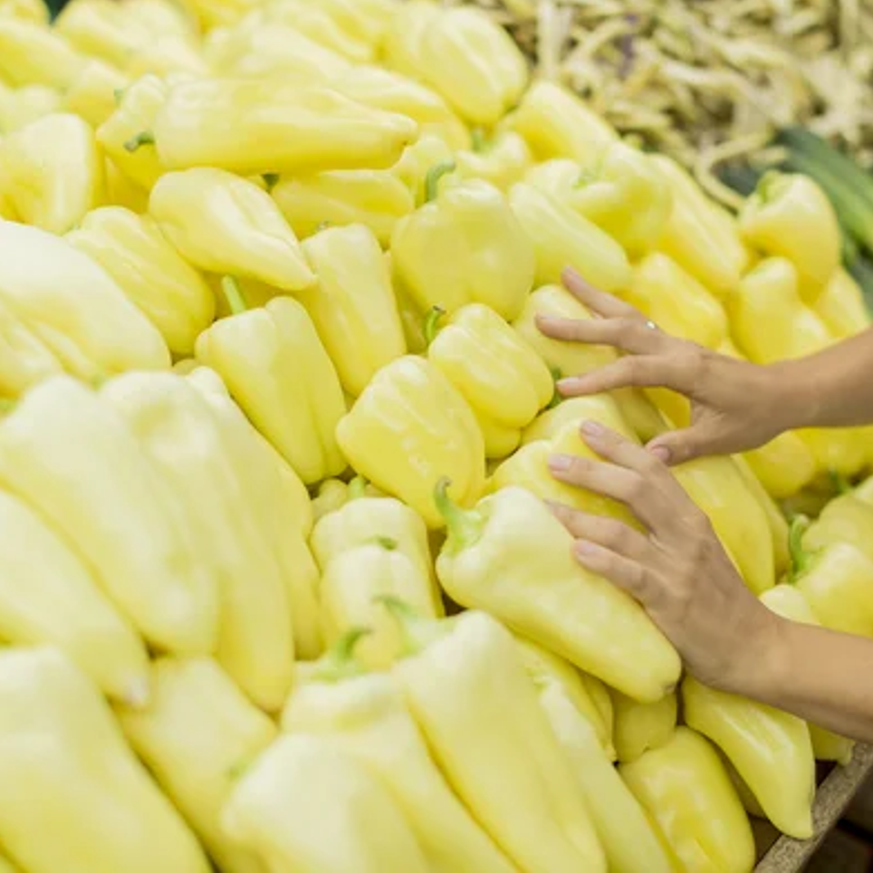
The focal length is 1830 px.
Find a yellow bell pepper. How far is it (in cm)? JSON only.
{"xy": [271, 530], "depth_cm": 68.6}
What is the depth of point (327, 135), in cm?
79.6
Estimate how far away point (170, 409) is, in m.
0.66
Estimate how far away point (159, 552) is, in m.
0.62
